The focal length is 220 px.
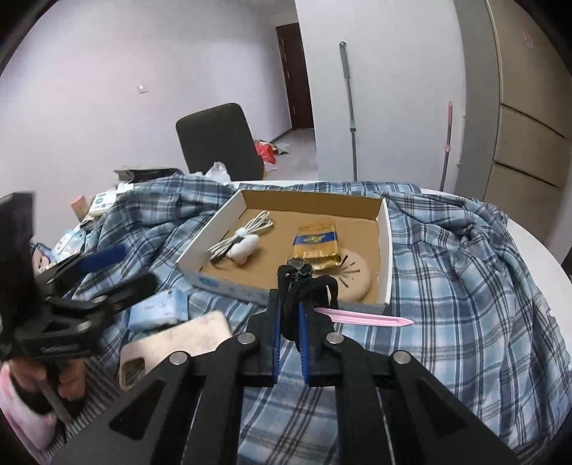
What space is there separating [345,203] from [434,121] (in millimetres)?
1139

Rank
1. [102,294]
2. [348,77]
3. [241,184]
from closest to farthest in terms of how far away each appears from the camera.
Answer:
[102,294] < [241,184] < [348,77]

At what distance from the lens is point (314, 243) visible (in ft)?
0.814

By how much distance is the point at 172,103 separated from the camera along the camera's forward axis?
4.968 feet

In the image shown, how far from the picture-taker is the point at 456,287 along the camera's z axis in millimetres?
205

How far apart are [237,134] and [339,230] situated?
90.5 cm

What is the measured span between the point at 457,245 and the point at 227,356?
333mm

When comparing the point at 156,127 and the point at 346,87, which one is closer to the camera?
the point at 346,87

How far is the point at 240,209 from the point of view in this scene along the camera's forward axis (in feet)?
1.220

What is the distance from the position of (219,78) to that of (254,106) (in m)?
0.805

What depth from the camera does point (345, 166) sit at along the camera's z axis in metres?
1.328

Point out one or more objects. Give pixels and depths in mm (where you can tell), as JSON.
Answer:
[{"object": "black hair tie", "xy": [307, 290]}, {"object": "dark chair", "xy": [220, 142], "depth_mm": 979}, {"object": "tall cupboard", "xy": [532, 118]}, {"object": "blue checked shirt", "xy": [464, 271], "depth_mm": 193}, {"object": "round tabletop", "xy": [535, 257]}, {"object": "blue tissue pack", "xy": [159, 309], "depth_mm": 211}]

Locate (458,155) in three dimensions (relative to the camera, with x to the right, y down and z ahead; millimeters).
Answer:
(1057, -511, 958)

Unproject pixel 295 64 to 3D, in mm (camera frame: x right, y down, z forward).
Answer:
(192, -3062, 2968)

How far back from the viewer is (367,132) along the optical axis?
1.133 m

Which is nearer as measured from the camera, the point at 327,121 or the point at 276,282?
the point at 276,282

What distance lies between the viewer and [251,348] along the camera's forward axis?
0.242ft

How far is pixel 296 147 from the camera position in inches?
119.18
